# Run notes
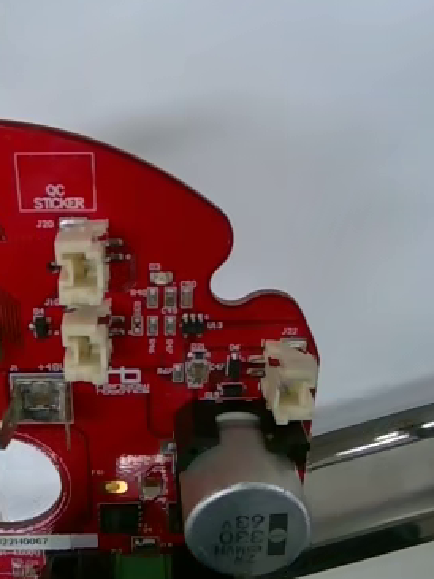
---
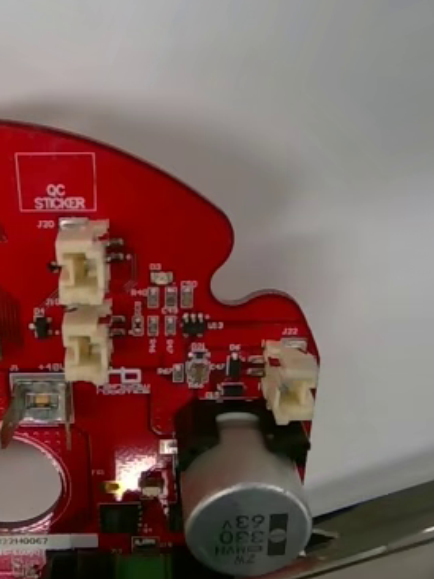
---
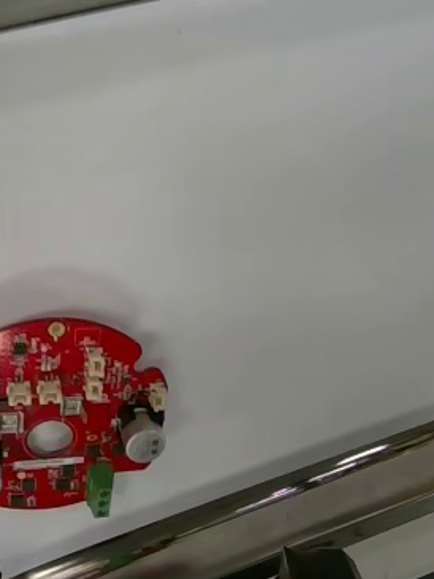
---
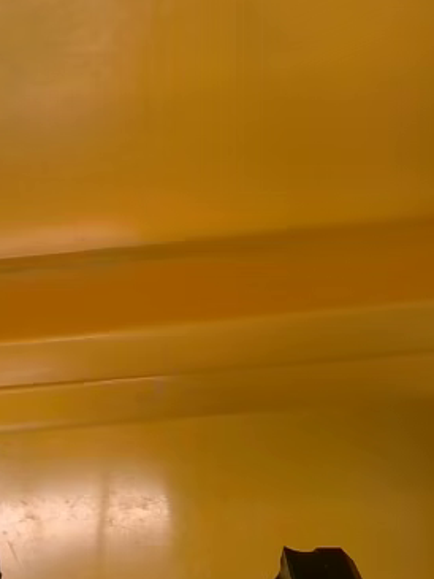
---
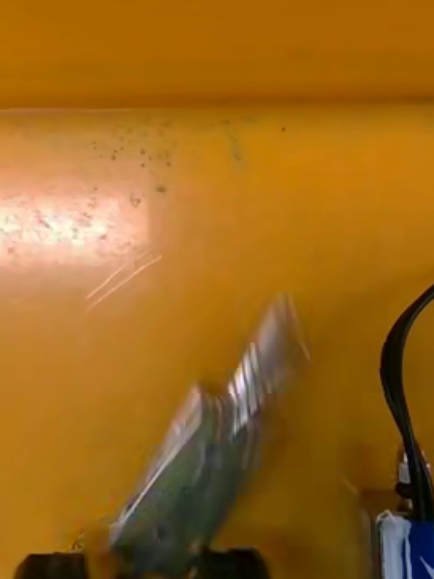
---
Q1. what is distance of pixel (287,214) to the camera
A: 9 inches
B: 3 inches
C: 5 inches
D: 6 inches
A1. C: 5 inches

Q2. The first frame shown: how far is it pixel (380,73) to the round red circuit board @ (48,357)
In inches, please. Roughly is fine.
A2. 4 inches.

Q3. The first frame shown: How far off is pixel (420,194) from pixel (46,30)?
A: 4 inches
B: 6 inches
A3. A: 4 inches

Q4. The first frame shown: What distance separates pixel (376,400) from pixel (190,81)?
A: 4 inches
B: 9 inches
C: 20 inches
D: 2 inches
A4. A: 4 inches

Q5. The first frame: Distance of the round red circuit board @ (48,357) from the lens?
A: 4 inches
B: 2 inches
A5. A: 4 inches

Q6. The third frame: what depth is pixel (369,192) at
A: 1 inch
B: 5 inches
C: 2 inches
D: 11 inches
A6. D: 11 inches

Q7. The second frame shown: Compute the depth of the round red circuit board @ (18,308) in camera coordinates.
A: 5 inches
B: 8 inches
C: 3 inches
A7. C: 3 inches

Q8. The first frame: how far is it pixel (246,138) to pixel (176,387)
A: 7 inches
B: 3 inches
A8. B: 3 inches

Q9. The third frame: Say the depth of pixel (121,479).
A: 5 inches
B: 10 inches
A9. B: 10 inches

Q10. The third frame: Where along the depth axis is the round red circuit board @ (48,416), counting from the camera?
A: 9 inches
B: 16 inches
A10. A: 9 inches

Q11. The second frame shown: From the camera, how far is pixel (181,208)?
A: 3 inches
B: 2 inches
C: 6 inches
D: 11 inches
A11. A: 3 inches

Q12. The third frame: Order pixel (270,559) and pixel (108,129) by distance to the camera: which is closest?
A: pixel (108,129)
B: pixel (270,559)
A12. A: pixel (108,129)

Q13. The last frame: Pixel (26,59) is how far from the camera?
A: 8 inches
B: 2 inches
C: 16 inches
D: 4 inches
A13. D: 4 inches

